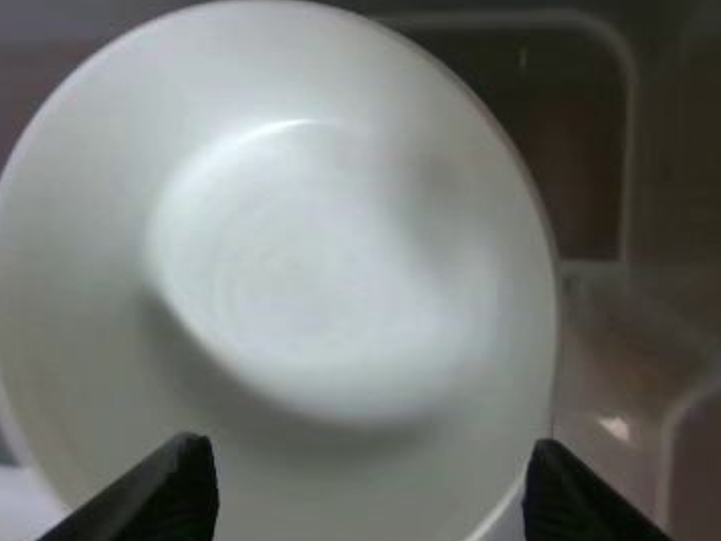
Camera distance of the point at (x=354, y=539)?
About 13.8 cm.
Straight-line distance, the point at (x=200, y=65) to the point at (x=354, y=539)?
About 10.6 cm.
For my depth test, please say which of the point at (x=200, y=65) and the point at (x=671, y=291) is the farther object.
The point at (x=671, y=291).
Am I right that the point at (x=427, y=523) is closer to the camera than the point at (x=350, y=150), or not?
Yes.
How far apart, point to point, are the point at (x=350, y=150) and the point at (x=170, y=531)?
About 11.1 cm.
